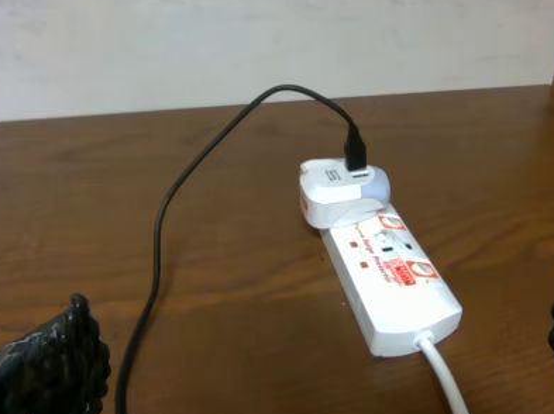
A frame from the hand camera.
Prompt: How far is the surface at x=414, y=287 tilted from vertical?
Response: 88 degrees

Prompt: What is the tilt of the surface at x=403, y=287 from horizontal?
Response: 0 degrees

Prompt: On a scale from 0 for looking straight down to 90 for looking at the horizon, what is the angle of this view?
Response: 54 degrees

